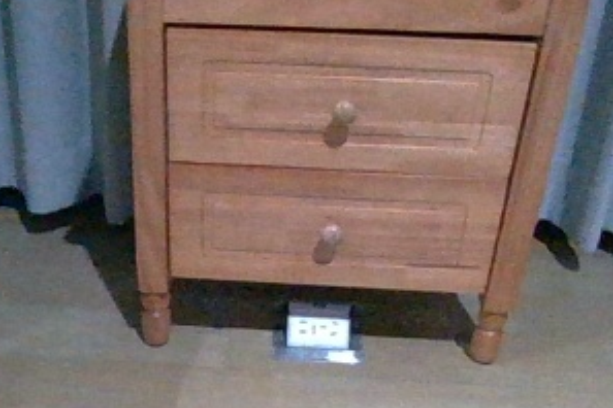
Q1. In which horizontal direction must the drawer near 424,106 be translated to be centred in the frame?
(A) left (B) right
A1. A

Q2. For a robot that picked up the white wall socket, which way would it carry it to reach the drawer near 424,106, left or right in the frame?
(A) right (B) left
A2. A

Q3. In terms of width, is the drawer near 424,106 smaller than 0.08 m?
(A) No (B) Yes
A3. A

